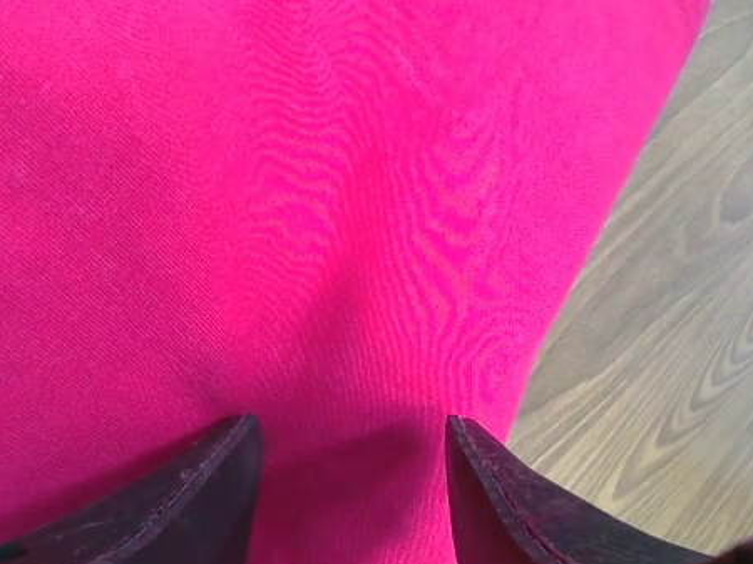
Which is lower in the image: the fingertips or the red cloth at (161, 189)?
the fingertips

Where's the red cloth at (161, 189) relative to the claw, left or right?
left

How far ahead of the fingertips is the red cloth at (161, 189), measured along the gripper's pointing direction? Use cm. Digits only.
2.2

